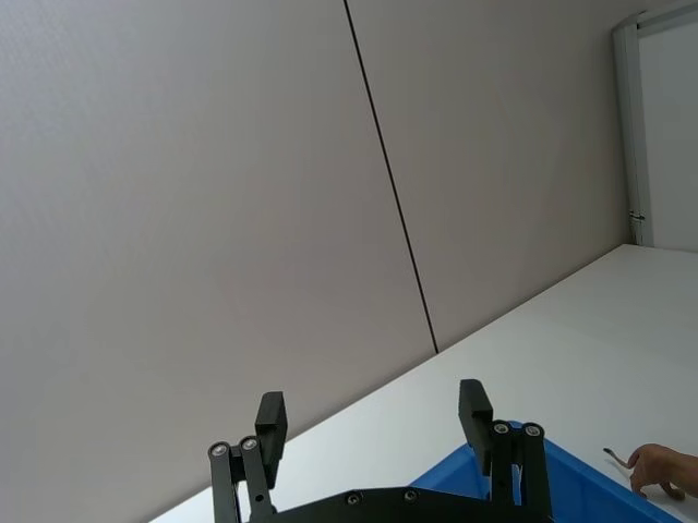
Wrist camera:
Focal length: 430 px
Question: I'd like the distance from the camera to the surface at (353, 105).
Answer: Roughly 20.0 inches.

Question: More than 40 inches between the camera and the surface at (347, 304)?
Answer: No.

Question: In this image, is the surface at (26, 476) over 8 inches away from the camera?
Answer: Yes.

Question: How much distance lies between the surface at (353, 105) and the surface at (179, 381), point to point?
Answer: Roughly 14.6 inches.

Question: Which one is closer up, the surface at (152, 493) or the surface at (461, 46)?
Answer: The surface at (152, 493).

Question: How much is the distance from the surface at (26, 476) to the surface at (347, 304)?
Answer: Roughly 14.5 inches.

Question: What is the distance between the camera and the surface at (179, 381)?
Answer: Roughly 18.4 inches.

